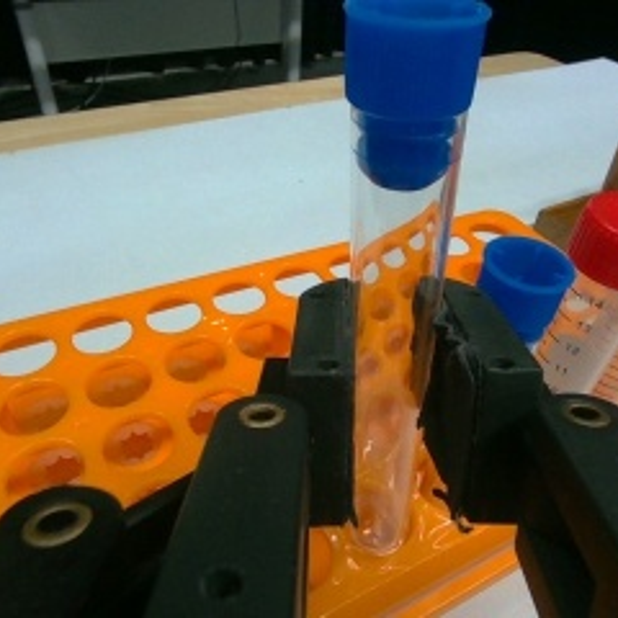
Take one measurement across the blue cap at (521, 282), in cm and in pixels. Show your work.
Actual size ≈ 1.2 cm
Edges: (485, 260), (557, 305)
Size in the image = √((557 − 485)² + (305 − 260)²) = 85 px
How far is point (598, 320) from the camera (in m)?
0.11
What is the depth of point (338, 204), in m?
0.34
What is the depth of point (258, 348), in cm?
17.8
